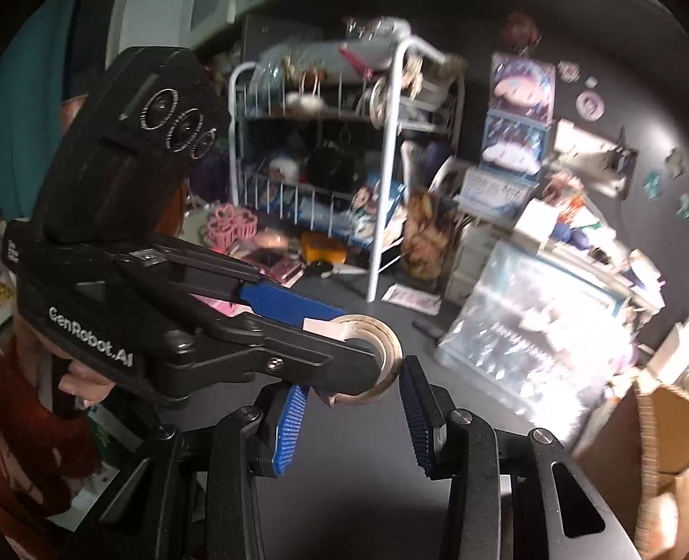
- how far away is pixel (341, 372) from the camera in this shot
No need to be exact.
- The depth is 4 inches.
- how far away is pixel (513, 389) from the camera in this shot
No need to be exact.
- The depth is 11 inches.
- how far away is pixel (296, 135) from the camera in this shot
No need to be exact.
- The depth is 23 inches.
- how far away is pixel (385, 192) from the camera in this shot
No need to be exact.
- The depth is 13 inches.
- how far away is pixel (177, 289) from the camera in this shot
No need to be exact.
- The depth is 3 inches.
- how far away is pixel (239, 392) from the camera in this shot
No need to be exact.
- The depth is 11 inches.
- What's the distance to pixel (287, 444) from the camera position? No need to be exact.
- Estimated at 3 inches.
